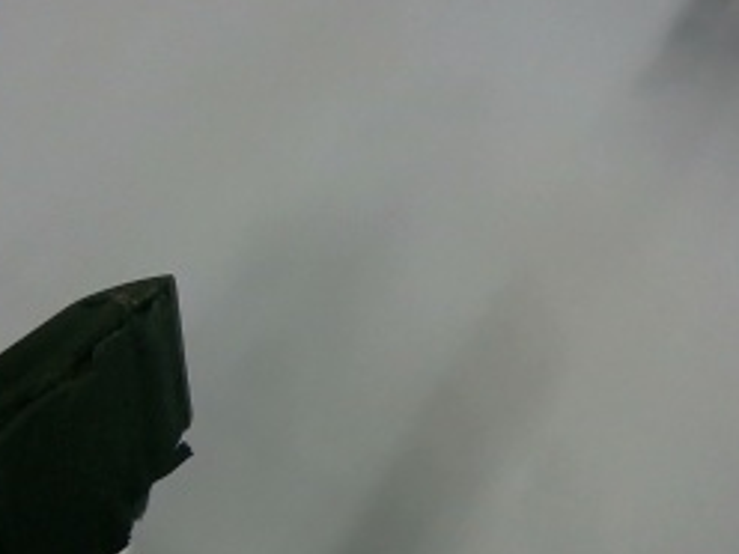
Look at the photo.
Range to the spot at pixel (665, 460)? ~8.9 inches
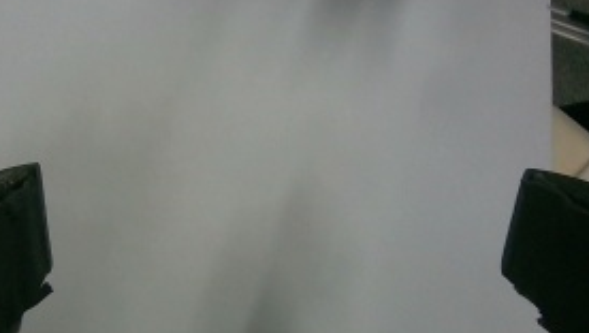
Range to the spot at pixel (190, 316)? ~6.3 inches
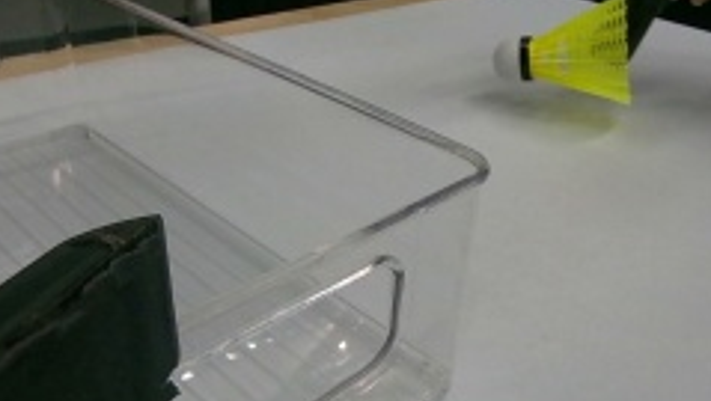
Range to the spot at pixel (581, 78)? ~14.7 inches
